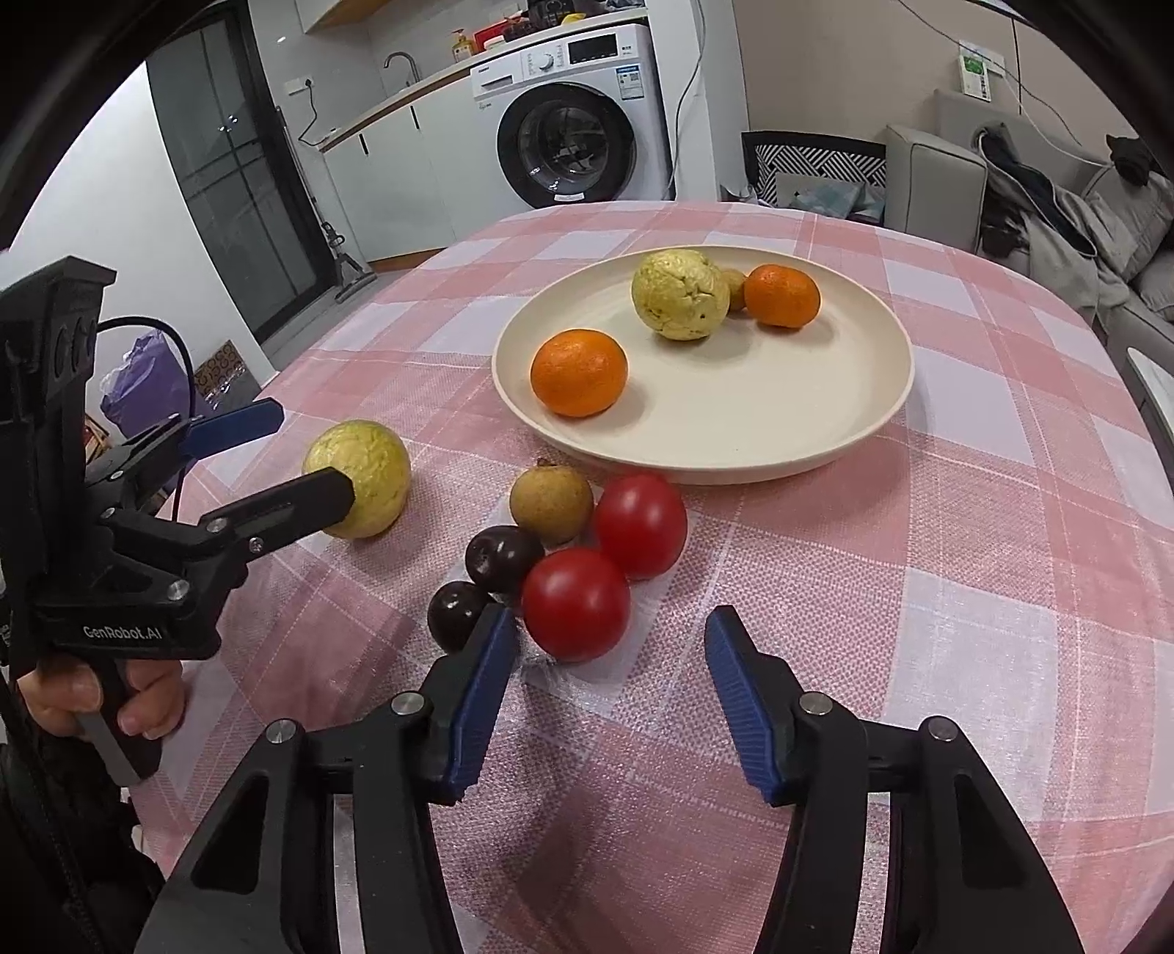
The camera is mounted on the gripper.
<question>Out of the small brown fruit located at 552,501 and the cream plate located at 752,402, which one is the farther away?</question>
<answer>the cream plate</answer>
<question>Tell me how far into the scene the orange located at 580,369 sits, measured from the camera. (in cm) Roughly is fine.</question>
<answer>17 cm</answer>
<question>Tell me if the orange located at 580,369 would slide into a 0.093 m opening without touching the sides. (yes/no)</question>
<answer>yes</answer>
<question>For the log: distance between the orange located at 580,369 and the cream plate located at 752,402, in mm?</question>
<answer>74 mm</answer>
